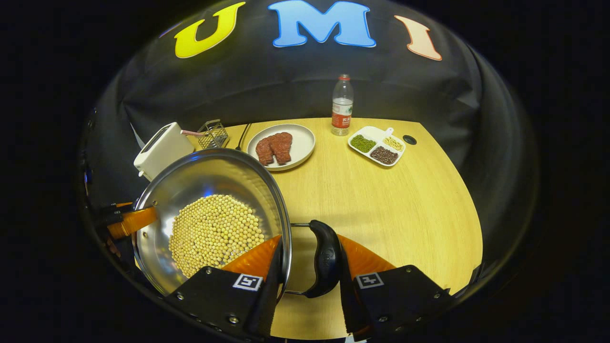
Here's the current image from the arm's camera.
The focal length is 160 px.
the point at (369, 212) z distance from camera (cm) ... 30.1
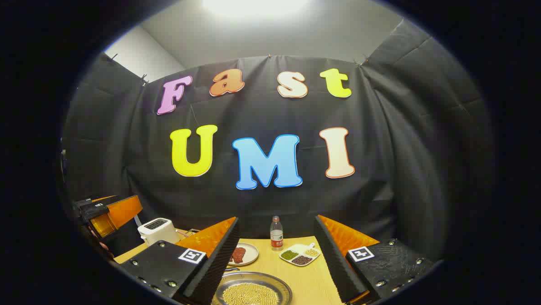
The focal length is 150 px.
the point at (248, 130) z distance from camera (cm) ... 79.5
